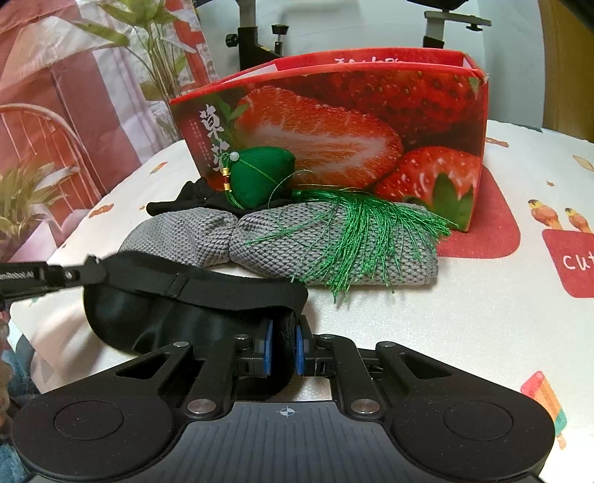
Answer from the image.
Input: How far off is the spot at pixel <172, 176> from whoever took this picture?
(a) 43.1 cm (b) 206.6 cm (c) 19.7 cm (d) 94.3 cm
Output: a
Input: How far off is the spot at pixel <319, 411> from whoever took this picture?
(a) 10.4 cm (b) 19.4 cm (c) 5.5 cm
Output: c
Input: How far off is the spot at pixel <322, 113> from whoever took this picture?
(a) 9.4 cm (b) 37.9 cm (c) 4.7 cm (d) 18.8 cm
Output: d
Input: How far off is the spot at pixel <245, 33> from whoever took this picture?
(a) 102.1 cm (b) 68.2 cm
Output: b
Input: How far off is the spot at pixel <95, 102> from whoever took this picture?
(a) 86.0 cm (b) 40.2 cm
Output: b
